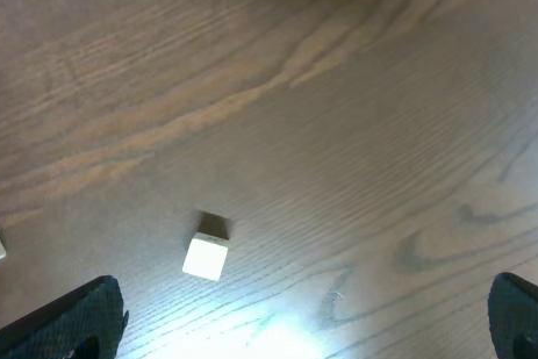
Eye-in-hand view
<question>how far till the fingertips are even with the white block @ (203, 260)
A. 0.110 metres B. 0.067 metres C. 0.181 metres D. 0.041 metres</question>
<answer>C.</answer>
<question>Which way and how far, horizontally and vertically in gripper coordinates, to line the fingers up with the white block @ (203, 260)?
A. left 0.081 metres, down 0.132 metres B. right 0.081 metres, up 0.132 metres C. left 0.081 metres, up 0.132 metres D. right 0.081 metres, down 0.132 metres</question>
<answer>A.</answer>
